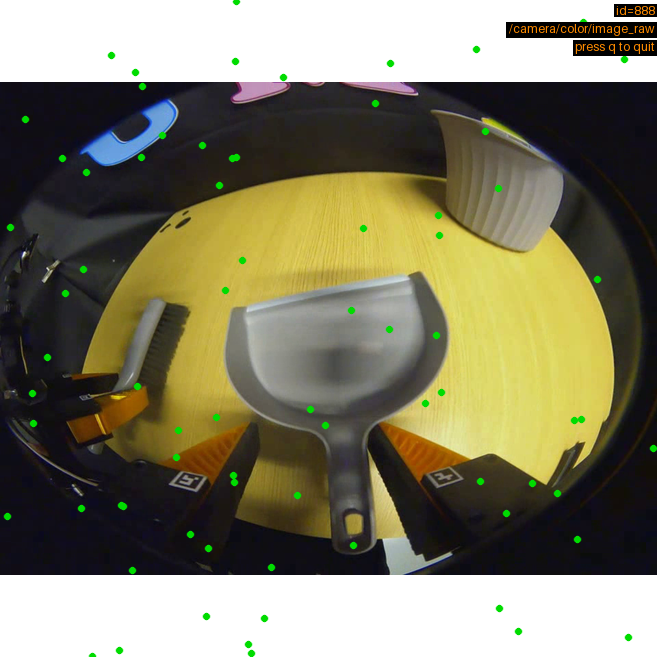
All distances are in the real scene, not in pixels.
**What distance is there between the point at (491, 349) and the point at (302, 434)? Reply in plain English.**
About 18.3 centimeters apart.

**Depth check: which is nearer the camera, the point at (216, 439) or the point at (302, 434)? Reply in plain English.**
The closer one is the point at (216, 439).

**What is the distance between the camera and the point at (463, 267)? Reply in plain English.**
That's 19.9 centimeters.

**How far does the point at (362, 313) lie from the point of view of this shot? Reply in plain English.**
18.0 centimeters.

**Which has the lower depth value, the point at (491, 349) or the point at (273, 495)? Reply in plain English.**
Looks like the point at (273, 495).

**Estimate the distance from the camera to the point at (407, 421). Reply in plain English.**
Its depth is about 14.5 centimeters.

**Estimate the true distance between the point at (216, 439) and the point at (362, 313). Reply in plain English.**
Roughly 15.1 centimeters in a straight line.

